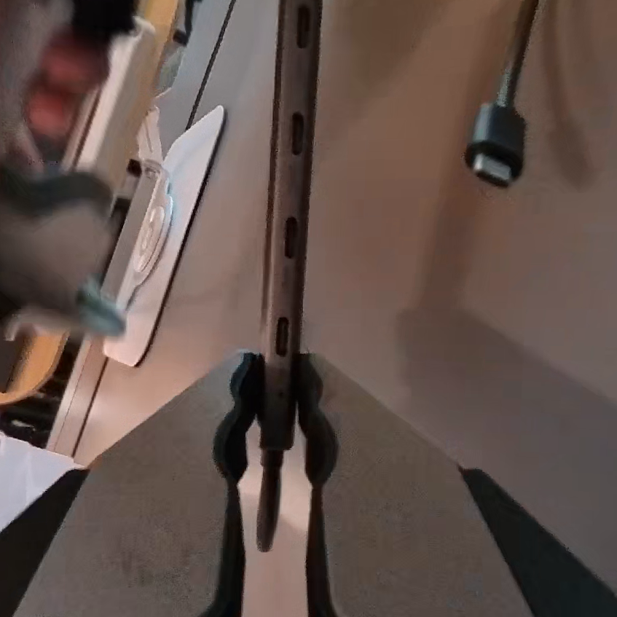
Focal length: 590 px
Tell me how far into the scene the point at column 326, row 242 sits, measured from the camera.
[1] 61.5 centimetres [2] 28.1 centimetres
[2]

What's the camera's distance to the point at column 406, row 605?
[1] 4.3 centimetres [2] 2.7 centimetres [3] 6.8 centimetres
[3]

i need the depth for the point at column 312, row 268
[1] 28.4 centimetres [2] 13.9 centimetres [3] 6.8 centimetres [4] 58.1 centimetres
[1]

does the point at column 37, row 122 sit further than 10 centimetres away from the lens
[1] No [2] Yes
[2]

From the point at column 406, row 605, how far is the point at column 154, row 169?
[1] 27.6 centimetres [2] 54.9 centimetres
[2]

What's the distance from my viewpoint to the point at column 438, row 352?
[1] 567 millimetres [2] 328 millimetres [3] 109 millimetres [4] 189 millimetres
[4]

